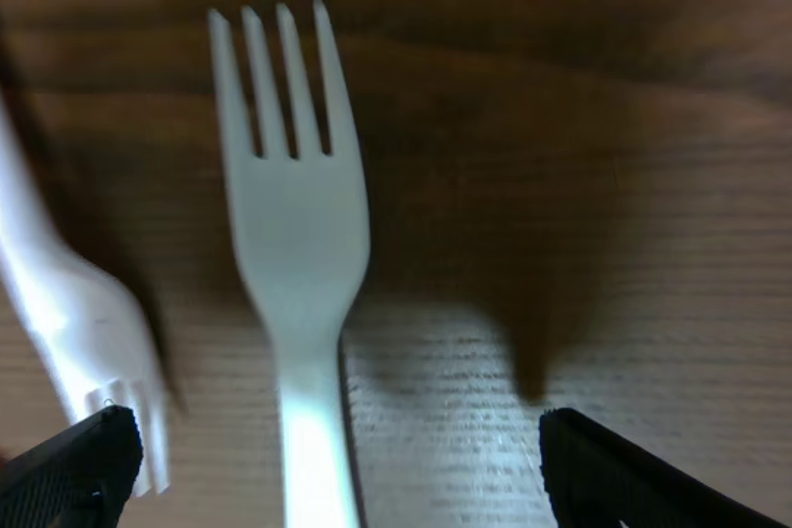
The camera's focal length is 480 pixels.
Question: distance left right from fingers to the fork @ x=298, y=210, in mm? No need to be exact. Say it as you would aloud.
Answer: Left six millimetres.

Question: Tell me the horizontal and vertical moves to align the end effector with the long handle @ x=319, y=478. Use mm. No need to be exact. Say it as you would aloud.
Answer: Left two millimetres; down twenty millimetres.

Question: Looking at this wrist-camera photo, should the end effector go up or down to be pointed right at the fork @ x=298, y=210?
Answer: Up.

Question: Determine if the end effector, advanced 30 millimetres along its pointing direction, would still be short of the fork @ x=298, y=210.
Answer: No.

